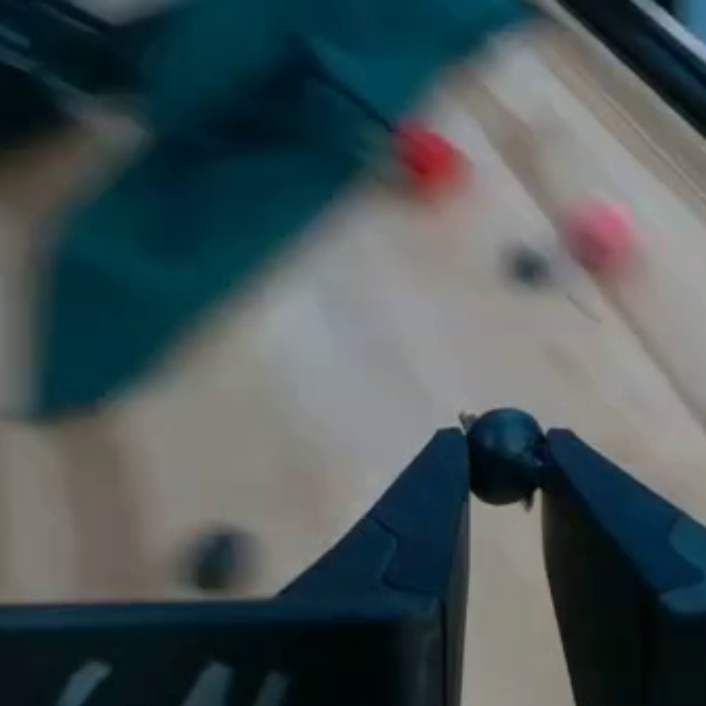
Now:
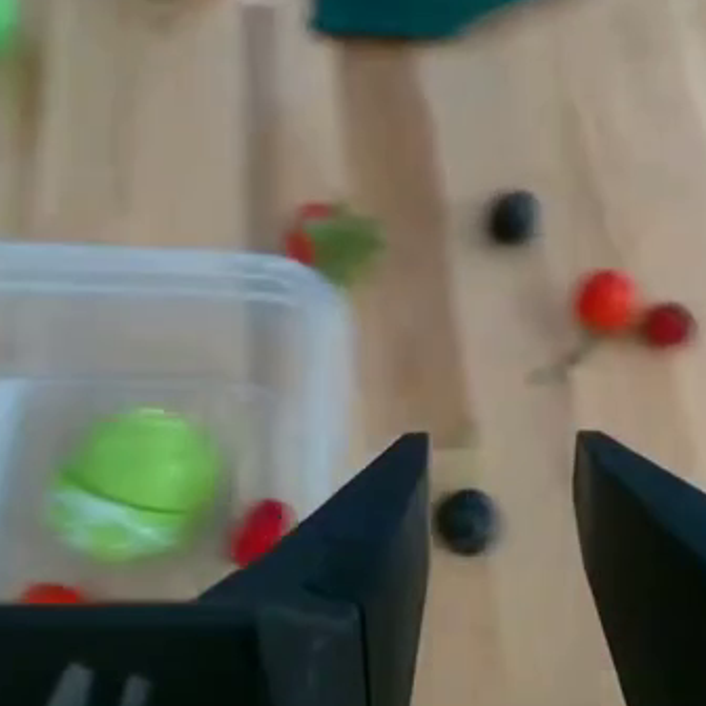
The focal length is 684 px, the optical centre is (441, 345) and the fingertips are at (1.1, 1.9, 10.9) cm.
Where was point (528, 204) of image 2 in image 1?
[232, 544]
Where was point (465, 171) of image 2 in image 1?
[176, 502]
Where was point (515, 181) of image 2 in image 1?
[222, 508]
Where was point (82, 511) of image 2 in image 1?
out of view
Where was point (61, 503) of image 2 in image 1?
out of view
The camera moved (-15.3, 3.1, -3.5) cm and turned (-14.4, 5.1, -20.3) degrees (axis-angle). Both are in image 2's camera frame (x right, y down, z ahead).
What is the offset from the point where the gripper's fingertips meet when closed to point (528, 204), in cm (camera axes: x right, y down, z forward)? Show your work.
Match in image 1: (232, 544)
Lens distortion: small
With the camera's turn undone = (232, 544) rotated by (14.4, -5.1, 20.3) degrees = (144, 279)
Disparity in x = 144 − 528 = -384 px
Pixels from centre = 144 − 441 = -297 px
Depth = (focal length × move right − pixels from centre × move ahead) / disparity = (684 × (-15.3) − (-297) × (-3.5)) / (-384) = (-10465.2 − 1039.5) / (-384) = -11504.7 / (-384) = 30.0 cm
Right of the camera = (x − centre x) × depth / focal length = (528 − 441) × 30.0 / 684 = 3.8 cm
Down from the camera = (y − centre y) × depth / focal length = (204 − 345) × 30.0 / 684 = -6.2 cm
Offset = (right, down, depth) − fingertips = (3.8, -6.2, 30.0) − (1.1, 1.9, 10.9) = (2.7, -8.1, 19.1) cm
If I closed now, would that point be between the fingertips? no
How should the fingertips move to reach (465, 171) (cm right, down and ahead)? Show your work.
Match in image 1: (176, 502)
Lens distortion: small
With the camera's turn undone = (176, 502) rotated by (14.4, -5.1, 20.3) degrees = (98, 218)
Disparity in x = 98 − 465 = -367 px
Pixels from centre = 98 − 441 = -343 px
Depth = (focal length × move right − pixels from centre × move ahead) / disparity = (684 × (-15.3) − (-343) × (-3.5)) / (-367) = (-10465.2 − 1200.5) / (-367) = -11665.7 / (-367) = 31.8 cm
Right of the camera = (x − centre x) × depth / focal length = (465 − 441) × 31.8 / 684 = 1.1 cm
Down from the camera = (y − centre y) × depth / focal length = (171 − 345) × 31.8 / 684 = -8.1 cm
Offset = (right, down, depth) − fingertips = (1.1, -8.1, 31.8) − (1.1, 1.9, 10.9) = (0.0, -10.0, 20.9) cm
If I closed now, would that point be between the fingertips? no
